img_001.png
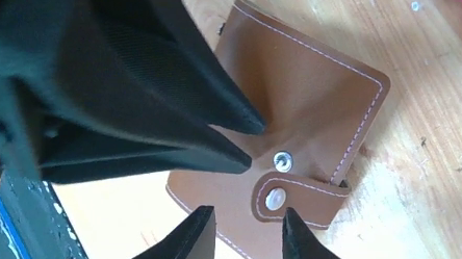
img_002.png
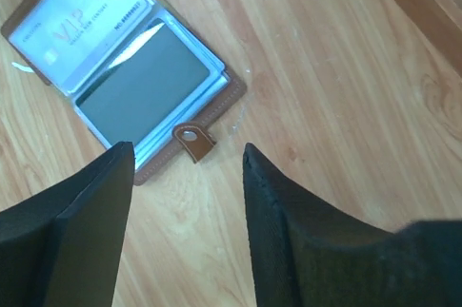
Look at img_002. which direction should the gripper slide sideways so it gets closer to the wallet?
left
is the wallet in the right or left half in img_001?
right
